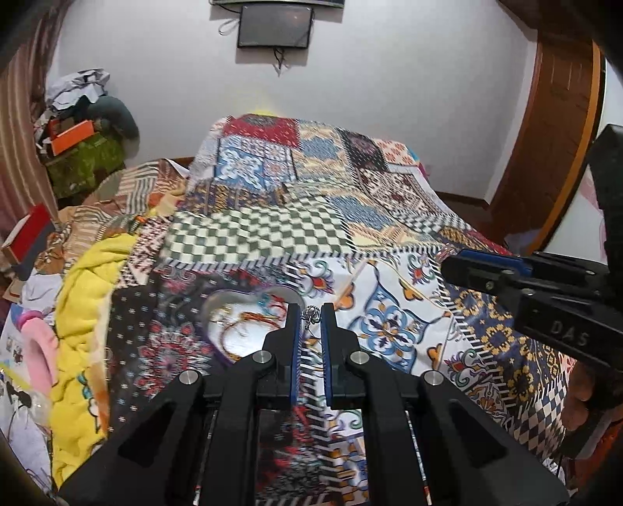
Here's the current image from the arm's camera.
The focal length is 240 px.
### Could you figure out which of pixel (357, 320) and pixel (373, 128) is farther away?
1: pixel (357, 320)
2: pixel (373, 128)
2: pixel (373, 128)

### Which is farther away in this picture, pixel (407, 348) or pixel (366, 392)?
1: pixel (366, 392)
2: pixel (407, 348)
2: pixel (407, 348)

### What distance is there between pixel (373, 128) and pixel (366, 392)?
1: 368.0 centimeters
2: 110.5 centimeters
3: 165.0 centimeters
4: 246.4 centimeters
3: 165.0 centimeters

